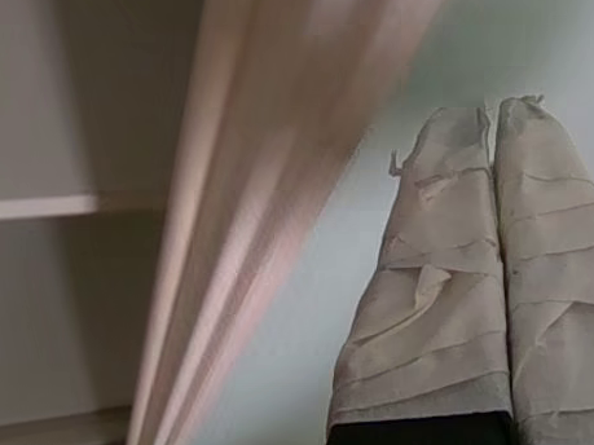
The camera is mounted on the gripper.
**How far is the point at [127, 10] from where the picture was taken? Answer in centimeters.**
about 42.8 centimeters

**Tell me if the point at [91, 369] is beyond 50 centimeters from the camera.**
yes

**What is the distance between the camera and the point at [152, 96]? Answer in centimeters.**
about 41.2 centimeters

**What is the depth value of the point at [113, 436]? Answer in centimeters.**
about 81.9 centimeters

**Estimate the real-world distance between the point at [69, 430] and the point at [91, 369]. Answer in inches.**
about 2.3 inches

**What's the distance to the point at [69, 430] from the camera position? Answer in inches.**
about 32.0 inches

